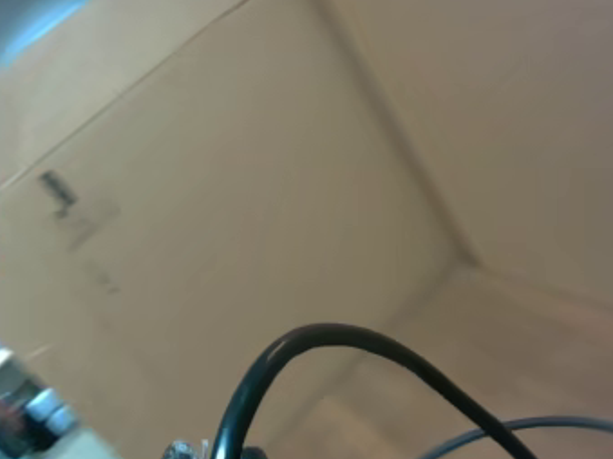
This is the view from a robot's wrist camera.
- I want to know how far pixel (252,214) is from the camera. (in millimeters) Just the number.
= 1055
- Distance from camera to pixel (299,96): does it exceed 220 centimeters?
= No
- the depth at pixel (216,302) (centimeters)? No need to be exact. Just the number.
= 105
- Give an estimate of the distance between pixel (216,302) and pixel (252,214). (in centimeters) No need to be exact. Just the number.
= 17
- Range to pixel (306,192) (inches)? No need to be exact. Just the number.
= 43
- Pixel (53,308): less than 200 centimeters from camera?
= Yes
